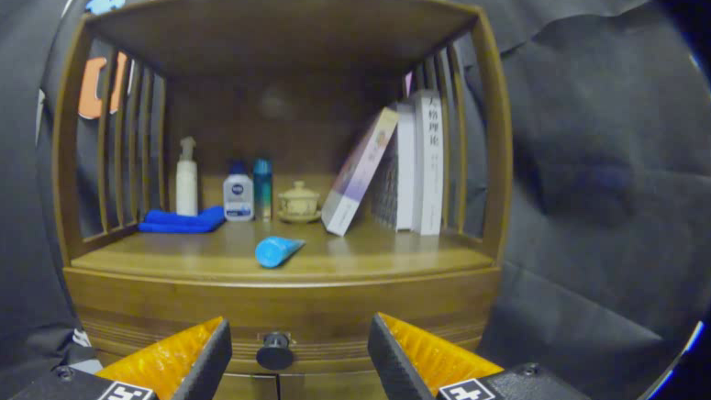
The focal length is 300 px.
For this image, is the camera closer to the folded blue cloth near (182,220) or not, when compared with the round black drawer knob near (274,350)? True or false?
False.
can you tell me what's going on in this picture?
a gripper with two orange-padded jaws is facing a wooden cabinet whose open shelf holds some toiletries, a small lidded pot and a few books.
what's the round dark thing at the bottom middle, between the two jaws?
it's a dark knob on the front of the wooden drawer.
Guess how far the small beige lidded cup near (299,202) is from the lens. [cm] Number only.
53.9
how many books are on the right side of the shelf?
three books
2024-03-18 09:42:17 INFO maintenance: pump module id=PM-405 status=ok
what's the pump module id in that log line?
PM-405
